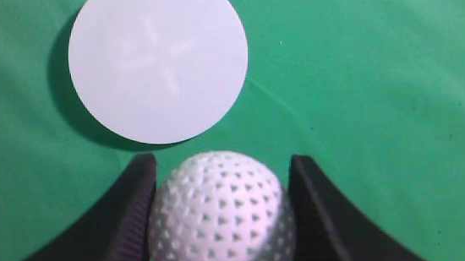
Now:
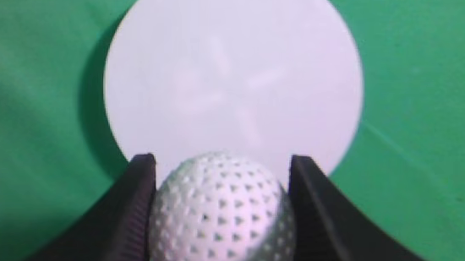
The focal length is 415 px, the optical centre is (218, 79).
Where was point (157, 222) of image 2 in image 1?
moved
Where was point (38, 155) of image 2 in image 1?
[15, 109]
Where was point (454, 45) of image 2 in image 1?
[305, 26]
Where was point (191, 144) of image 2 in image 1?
[130, 94]
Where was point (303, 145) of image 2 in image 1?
[209, 94]
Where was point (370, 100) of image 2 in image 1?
[254, 63]
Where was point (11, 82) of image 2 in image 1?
out of view
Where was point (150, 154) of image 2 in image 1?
on the gripper
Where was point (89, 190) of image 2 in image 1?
[53, 134]
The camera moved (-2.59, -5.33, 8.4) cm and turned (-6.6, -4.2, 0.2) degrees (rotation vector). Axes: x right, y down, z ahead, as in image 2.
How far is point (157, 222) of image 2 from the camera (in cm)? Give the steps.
Same point in image 1: it moved, so can't triangulate
Depth ≈ 9.9 cm
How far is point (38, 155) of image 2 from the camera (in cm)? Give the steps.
Same point in image 1: (15, 109)
Lens distortion: small
With the camera's turn undone = (15, 109) rotated by (6.6, 4.2, -0.2) degrees = (52, 62)
Shift in y = 62 − 155 = -93 px
Pixels from centre = 62 − 79 = -17 px
Depth = (focal length × move down − pixels from centre × move ahead) ÷ shift = (415 × (-5.33) − (-17) × 8.4) ÷ (-93) = (-2211.95 − (-142.8)) ÷ (-93) = -2069.15 ÷ (-93) = 22.2 cm
